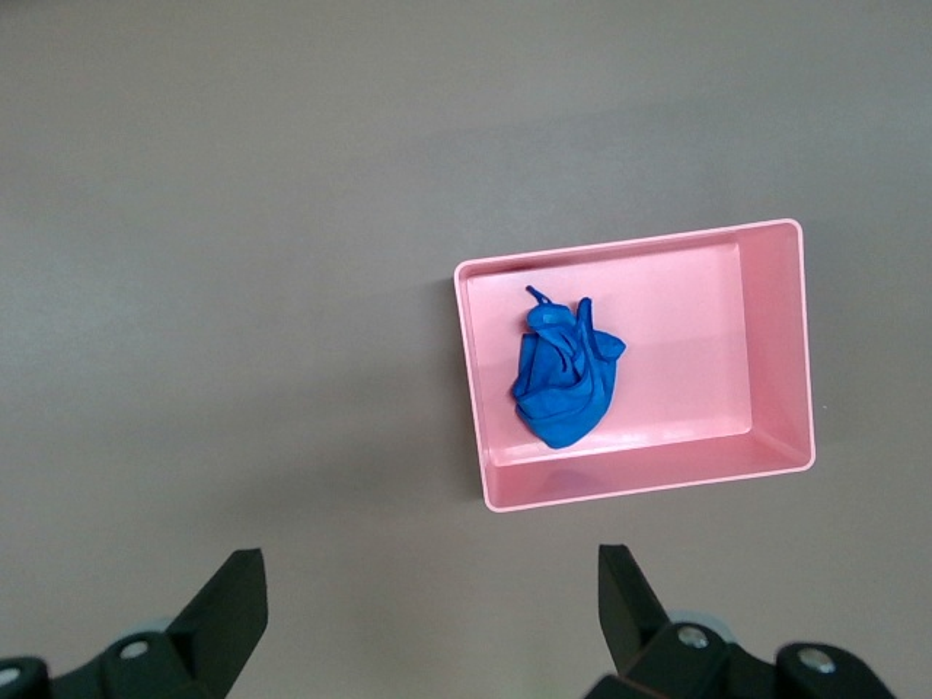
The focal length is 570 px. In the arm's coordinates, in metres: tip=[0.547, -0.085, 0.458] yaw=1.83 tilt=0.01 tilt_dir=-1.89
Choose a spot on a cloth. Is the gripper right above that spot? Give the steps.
Cloth: at (568, 360)
Spot straight below the gripper: (461, 361)
Error right in the picture ≈ 0.111 m
Error up in the picture ≈ 0.005 m
Picture right, in the arm's axes = (cos(yaw), sin(yaw)) = (cos(1.83), sin(1.83)) = (-0.256, 0.967)
Picture up, in the arm's axes = (-sin(yaw), cos(yaw)) = (-0.967, -0.256)
Move = error right × picture right + error up × picture up = 0.111 × (-0.256, 0.967) + 0.005 × (-0.967, -0.256) = (-0.033, 0.106) m
Target = tip + move = (0.547, -0.085) + (-0.033, 0.106) = (0.514, 0.021) m
Length of the move = √((-0.033)² + 0.106²) = 0.111 m
Lined up (within 0.02 m)? 0.111 ≥ 0.02, so no
